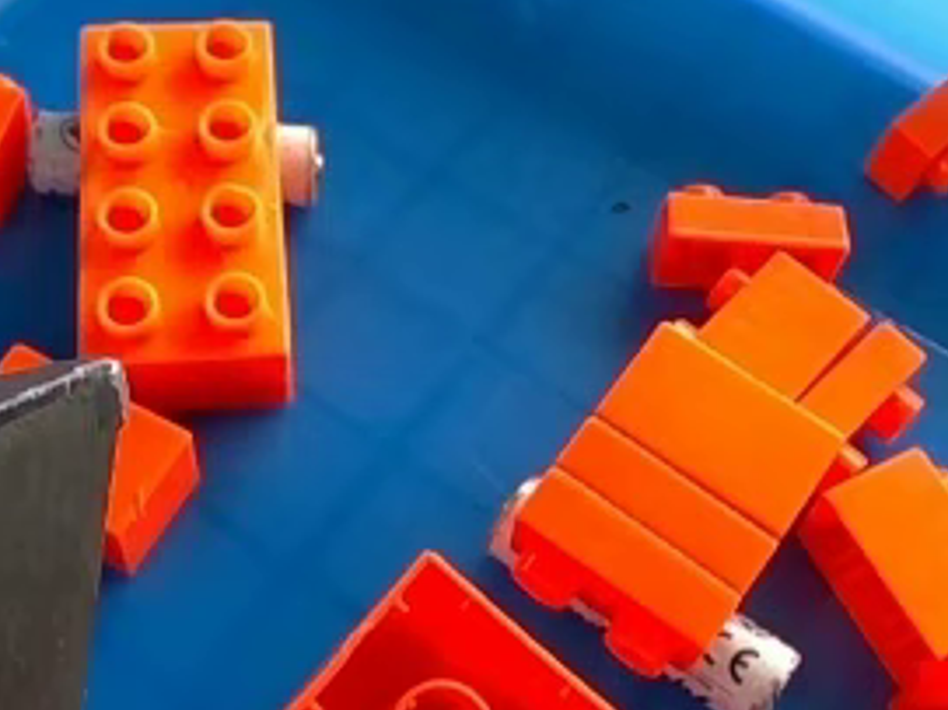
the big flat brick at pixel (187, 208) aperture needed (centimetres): 2.9
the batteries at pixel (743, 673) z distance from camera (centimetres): 18.5
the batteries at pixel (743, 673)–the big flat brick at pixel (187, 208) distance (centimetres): 10.2
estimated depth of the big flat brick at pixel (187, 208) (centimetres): 20.2
